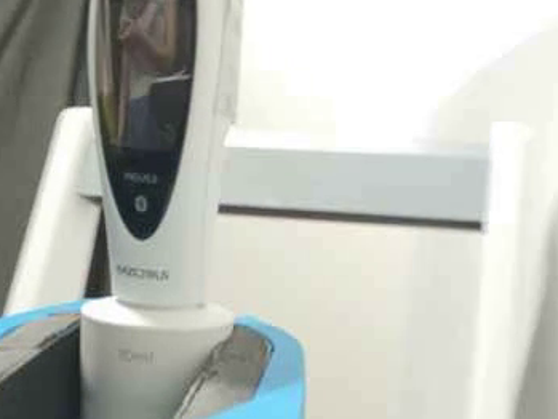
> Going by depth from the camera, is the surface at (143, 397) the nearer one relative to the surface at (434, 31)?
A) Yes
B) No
A)
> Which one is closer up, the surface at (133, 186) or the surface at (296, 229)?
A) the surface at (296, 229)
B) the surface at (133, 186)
B)
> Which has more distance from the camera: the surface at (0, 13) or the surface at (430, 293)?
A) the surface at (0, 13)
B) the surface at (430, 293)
A)
